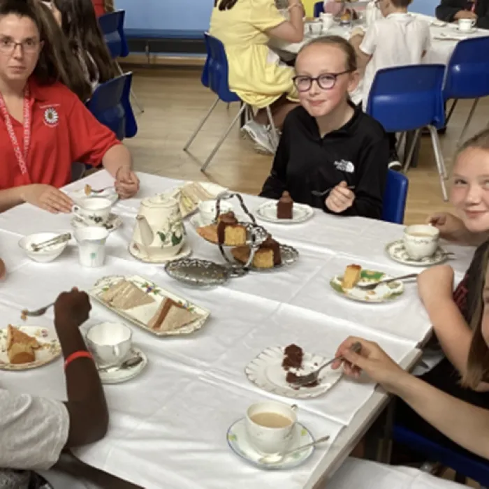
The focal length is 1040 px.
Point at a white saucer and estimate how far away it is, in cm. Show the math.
Position in the image: (255, 455)
Edge pixels: (228, 442), (313, 451)
Size in the image = sqrt((313 - 228)^2 + (451 - 442)^2) = 85 px
Real size ≈ 13.7 cm
Depth = focal length * real size / size in the image = 1040 * 13.7 / 85 = 167.6 cm
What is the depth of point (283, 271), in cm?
222.4
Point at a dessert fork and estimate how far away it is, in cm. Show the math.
Position in the image: (316, 372)
Edge pixels: (291, 385), (361, 344)
Size in the image = sqrt((361 - 291)^2 + (385 - 344)^2) = 81 px
Real size ≈ 14.1 cm
Depth = focal length * real size / size in the image = 1040 * 14.1 / 81 = 181.0 cm
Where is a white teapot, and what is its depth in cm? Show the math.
Position in the image: (159, 228)
Edge pixels: (159, 195), (159, 259)
Size in the image = 259 - 195 = 64 px
Real size ≈ 13.8 cm
Depth = focal length * real size / size in the image = 1040 * 13.8 / 64 = 224.2 cm
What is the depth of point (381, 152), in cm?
272.9
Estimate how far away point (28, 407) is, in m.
1.66
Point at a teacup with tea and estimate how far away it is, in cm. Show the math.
Position in the image: (270, 426)
Edge pixels: (267, 454), (273, 401)
Size in the image = sqrt((273 - 267)^2 + (454 - 401)^2) = 53 px
Real size ≈ 8.5 cm
Depth = focal length * real size / size in the image = 1040 * 8.5 / 53 = 166.8 cm
